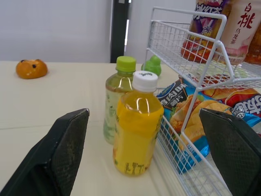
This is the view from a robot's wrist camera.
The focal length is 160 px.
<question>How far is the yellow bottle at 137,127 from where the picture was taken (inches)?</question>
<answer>The yellow bottle at 137,127 sits about 8.1 in away.</answer>
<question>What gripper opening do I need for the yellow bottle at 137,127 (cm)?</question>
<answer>About 6.0 cm across.</answer>
